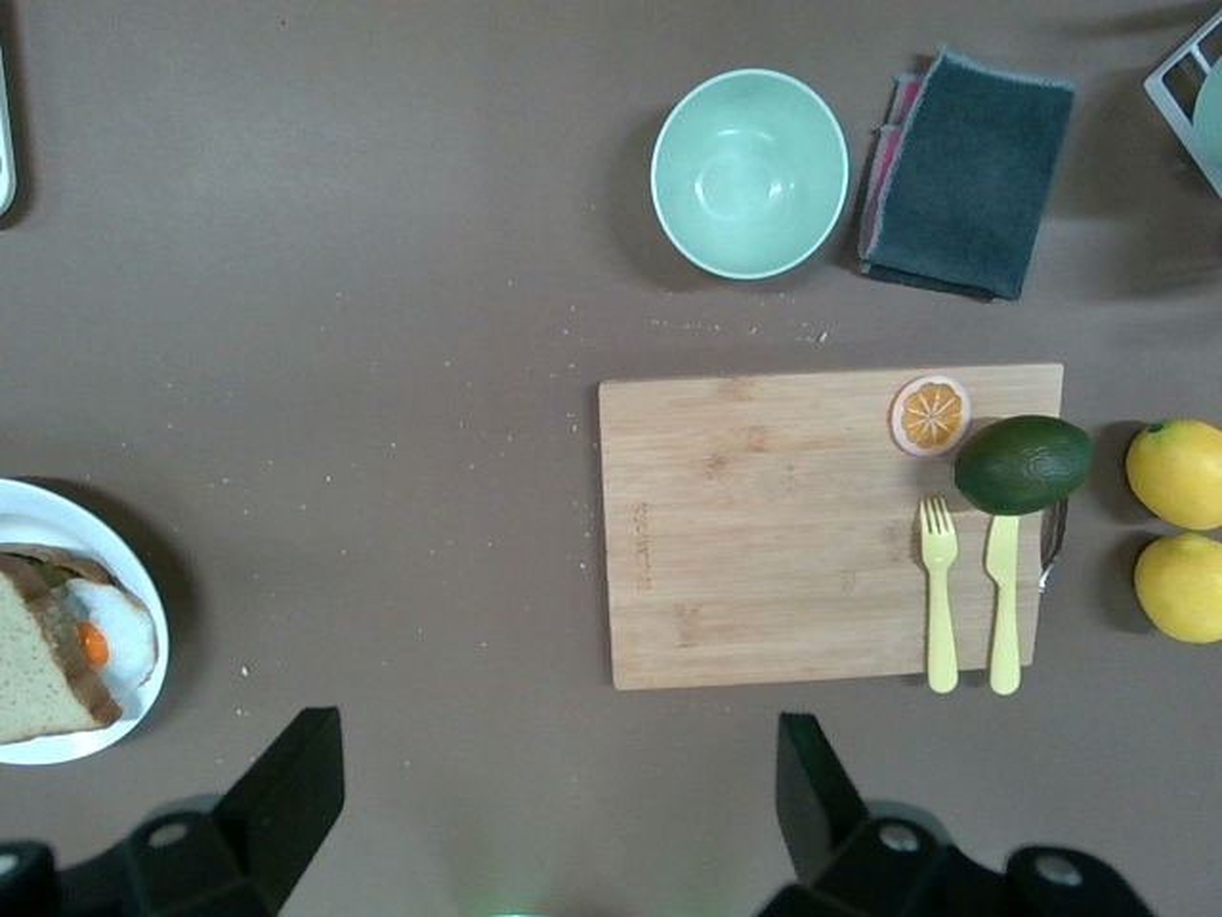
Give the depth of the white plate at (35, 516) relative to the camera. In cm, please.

51.8 cm

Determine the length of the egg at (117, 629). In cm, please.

8.1 cm

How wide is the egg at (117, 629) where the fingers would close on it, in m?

0.048 m

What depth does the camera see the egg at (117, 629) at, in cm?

52.2 cm

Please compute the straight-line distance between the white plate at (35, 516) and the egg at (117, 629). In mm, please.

98 mm

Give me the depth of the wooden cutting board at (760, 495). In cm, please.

53.2 cm

